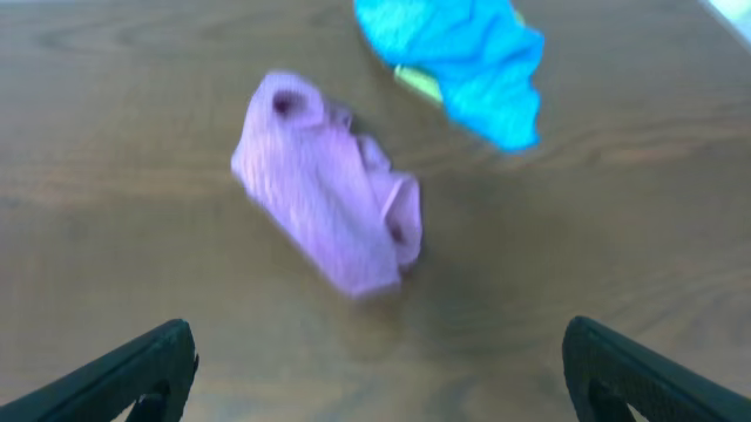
1. My fingers vs the purple cloth @ (x=311, y=169): how far apart, left to right?
left by 0.049 m
2. How far must the arm move sideways so the gripper is aligned with the blue cloth @ (x=460, y=39)?
right by 0.085 m
3. how far away is the purple cloth @ (x=311, y=169) from the camera in this shot
about 0.299 m
4. Tell me the distance from the camera to the blue cloth @ (x=460, y=39).
about 0.375 m
